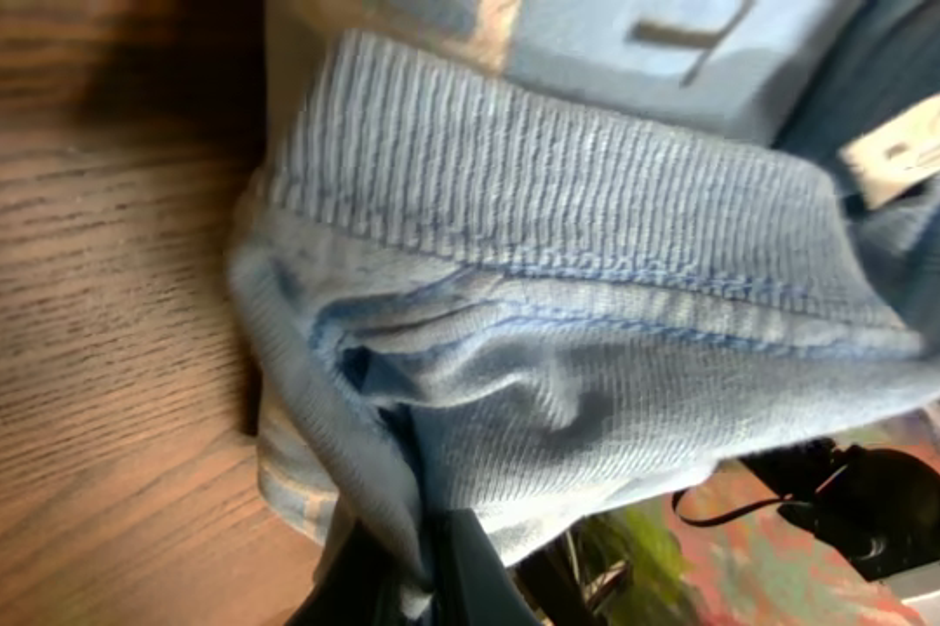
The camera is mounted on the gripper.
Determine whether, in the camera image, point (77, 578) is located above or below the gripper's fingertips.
Below

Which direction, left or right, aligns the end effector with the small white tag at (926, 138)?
Right

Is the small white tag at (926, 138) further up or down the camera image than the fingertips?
Up

